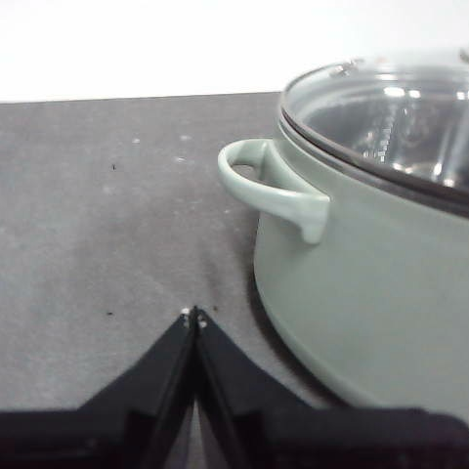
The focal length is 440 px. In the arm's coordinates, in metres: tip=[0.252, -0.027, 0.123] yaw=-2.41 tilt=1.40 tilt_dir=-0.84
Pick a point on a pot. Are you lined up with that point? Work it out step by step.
Pot: pixel (381, 284)
Spot straight below the gripper: below the image
Error right in the image ~ 0.077 m
Error up in the image ~ 0.047 m
Image right, in the arm's axes = (cos(yaw), sin(yaw)) = (cos(-2.41), sin(-2.41)) = (-0.744, -0.668)
Image up, in the arm's axes = (-sin(yaw), cos(yaw)) = (0.668, -0.744)
Move = error right * image right + error up * image up = 0.077 * (-0.744, -0.668) + 0.047 * (0.668, -0.744) = (-0.026, -0.086) m
New position = tip + move = (0.252, -0.027) + (-0.026, -0.086) = (0.226, -0.113) m
Length of the move = sqrt((-0.026)**2 + (-0.086)**2) = 0.090 m
Lined up (within 0.02 m)? 0.090 >= 0.02, so no
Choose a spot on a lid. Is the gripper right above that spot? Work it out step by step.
Lid: pixel (402, 106)
Spot straight below the gripper: below the image
Error right in the image ~ 0.149 m
Error up in the image ~ 0.224 m
Image right, in the arm's axes = (cos(yaw), sin(yaw)) = (cos(-2.41), sin(-2.41)) = (-0.744, -0.668)
Image up, in the arm's axes = (-sin(yaw), cos(yaw)) = (0.668, -0.744)
Move = error right * image right + error up * image up = 0.149 * (-0.744, -0.668) + 0.224 * (0.668, -0.744) = (0.039, -0.266) m
New position = tip + move = (0.252, -0.027) + (0.039, -0.266) = (0.291, -0.293) m
Length of the move = sqrt(0.039**2 + (-0.266)**2) = 0.269 m
Lined up (within 0.02 m)? 0.269 >= 0.02, so no
